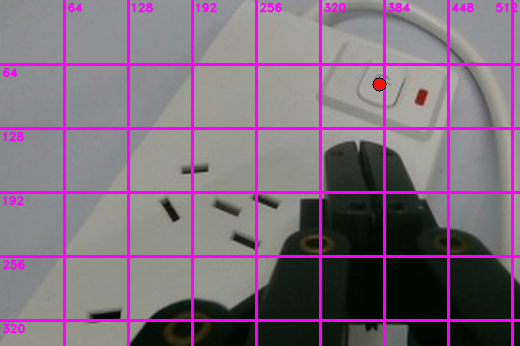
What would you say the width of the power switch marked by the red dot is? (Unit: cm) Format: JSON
{"answer_cm": 1.3}
